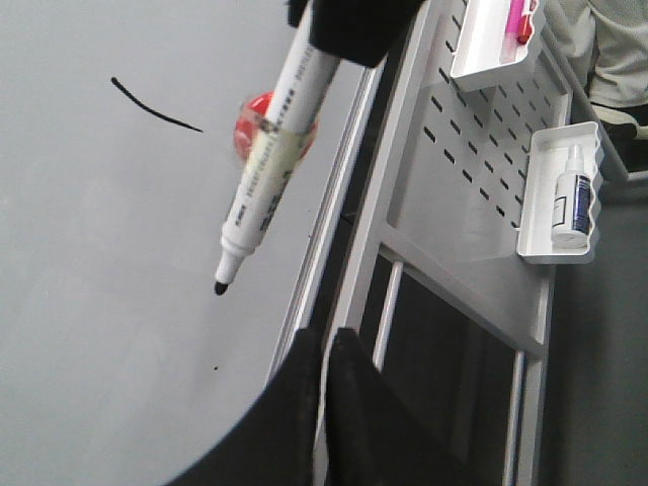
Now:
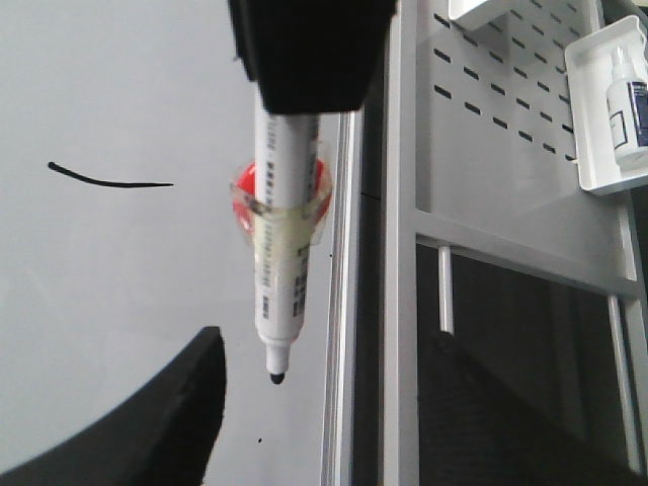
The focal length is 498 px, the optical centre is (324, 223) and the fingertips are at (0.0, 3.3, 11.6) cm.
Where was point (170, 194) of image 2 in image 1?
[198, 139]
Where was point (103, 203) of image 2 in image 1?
[142, 128]
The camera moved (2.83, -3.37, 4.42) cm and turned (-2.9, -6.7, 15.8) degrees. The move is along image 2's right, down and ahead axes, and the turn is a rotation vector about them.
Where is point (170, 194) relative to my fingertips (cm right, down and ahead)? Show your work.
Match in image 1: (198, 139)
Lens distortion: small
With the camera's turn undone = (198, 139) rotated by (2.9, 6.7, -15.8) degrees = (236, 145)
Parallax in x = 236 − 170 = 66 px
Pixels from centre = 236 − 324 = -88 px
Depth = (focal length × move right − pixels from centre × move ahead) ÷ parallax = (498 × 2.83 − (-88) × 4.42) ÷ 66 = (1409.34 − (-388.96)) ÷ 66 = 1798.3 ÷ 66 = 27.2 cm
Right of the camera = (x − centre x) × depth ÷ focal length = (170 − 324) × 27.2 ÷ 498 = -8.4 cm
Down from the camera = (y − centre y) × depth ÷ focal length = (194 − 223) × 27.2 ÷ 498 = -1.6 cm
From the fingertips = (right, down, depth) − fingertips = (-8.4, -1.6, 27.2) − (0.0, 3.3, 11.6) = (-8.4, -4.9, 15.6) cm
Between the fingers? no
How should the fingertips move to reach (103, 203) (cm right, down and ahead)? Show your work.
Match in image 1: (142, 128)
Lens distortion: small
With the camera's turn undone = (142, 128) rotated by (2.9, 6.7, -15.8) degrees = (182, 150)
Parallax in x = 182 − 103 = 79 px
Pixels from centre = 182 − 324 = -142 px
Depth = (focal length × move right − pixels from centre × move ahead) ÷ parallax = (498 × 2.83 − (-142) × 4.42) ÷ 79 = (1409.34 − (-627.64)) ÷ 79 = 2036.98 ÷ 79 = 25.8 cm
Right of the camera ≈ -11.3 cm
Down from the camera ≈ -1.0 cm
From the fingertips = (right, down, depth) − fingertips = (-11.3, -1.0, 25.8) − (0.0, 3.3, 11.6) = (-11.3, -4.3, 14.2) cm
Between the fingers? no
